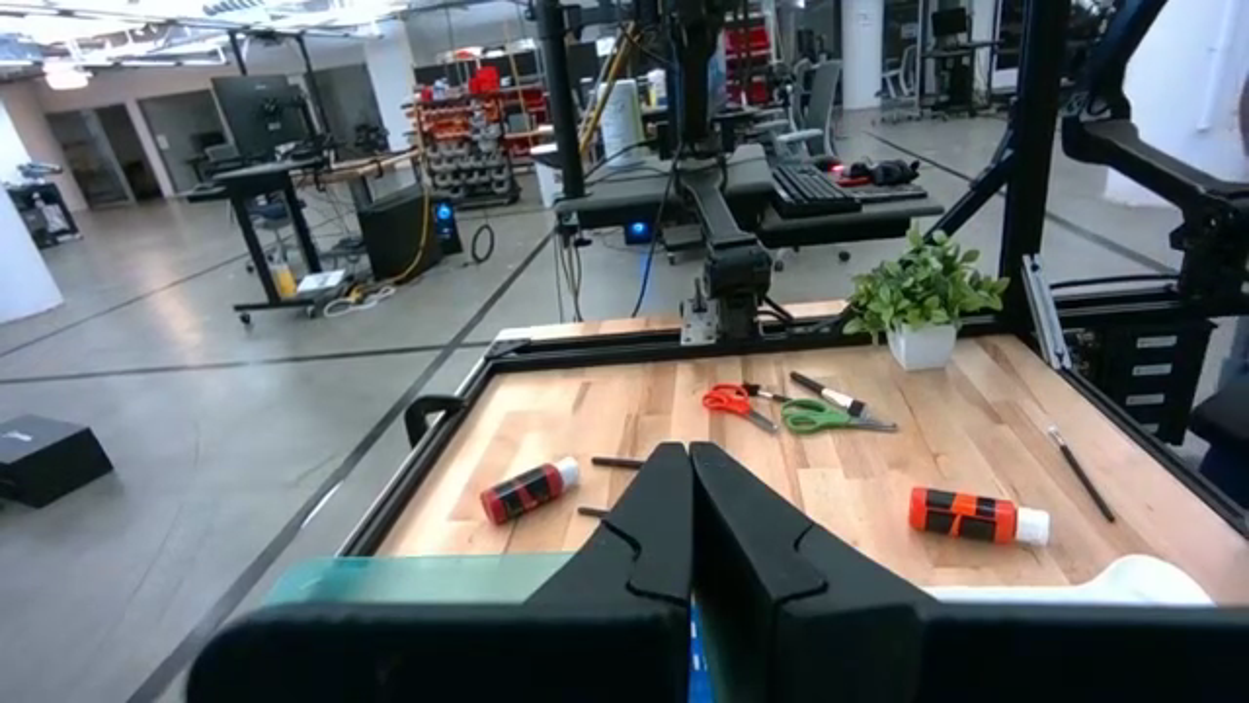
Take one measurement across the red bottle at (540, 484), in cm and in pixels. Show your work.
Real size ≈ 9.9 cm
Opposite edges: (484, 510), (577, 468)
Apparent size = sqrt((577 - 484)^2 + (510 - 468)^2) = 102 px
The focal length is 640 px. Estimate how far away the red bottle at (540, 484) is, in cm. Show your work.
Distance from the camera = focal length * real size / apparent size = 640 * 9.9 / 102 = 62.1 cm
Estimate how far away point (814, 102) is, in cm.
408.0
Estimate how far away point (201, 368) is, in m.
3.661
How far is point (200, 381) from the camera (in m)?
3.485
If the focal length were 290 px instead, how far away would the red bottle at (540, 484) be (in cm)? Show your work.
Distance from the camera = focal length * real size / apparent size = 290 * 9.9 / 102 = 28.1 cm
